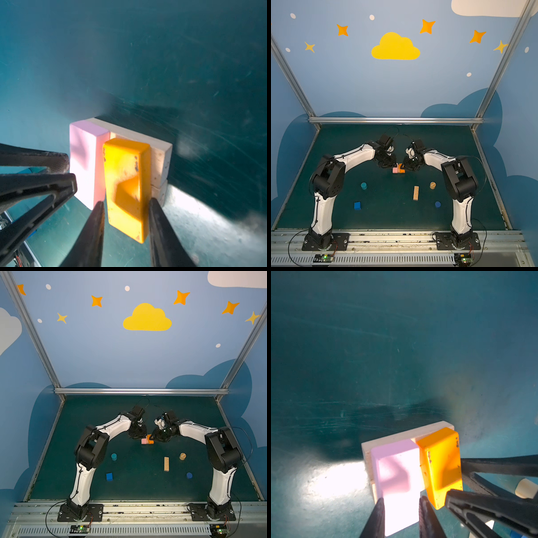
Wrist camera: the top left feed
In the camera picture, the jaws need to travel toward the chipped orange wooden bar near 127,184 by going up.
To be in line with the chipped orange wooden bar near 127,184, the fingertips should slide 0.004 metres to the right.
